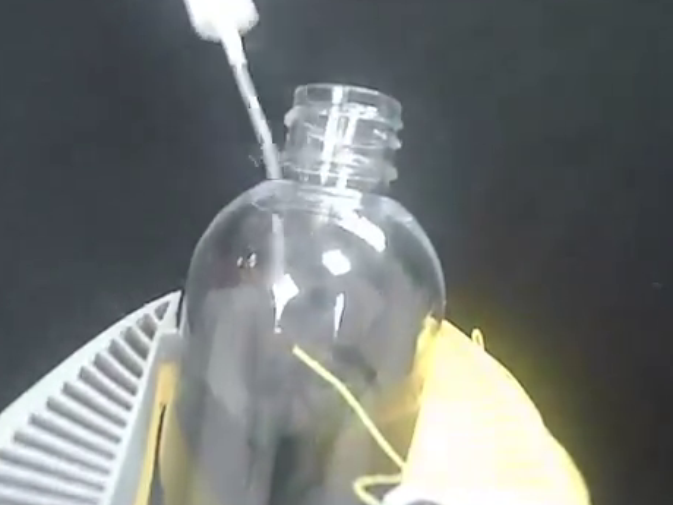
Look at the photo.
Estimate the distance from the camera to pixel (128,139).
About 24.9 centimetres
Estimate the distance from the camera to pixel (455,261).
About 25.0 centimetres
Estimate the distance from the camera to pixel (338,15).
About 25.6 centimetres
Estimate the distance from the camera to pixel (588,30).
About 25.9 centimetres
Estimate the distance from the camera to pixel (3,201).
About 24.5 centimetres
Estimate the distance from the camera to pixel (24,278).
About 24.2 centimetres
Range to pixel (147,0)?
About 25.4 centimetres
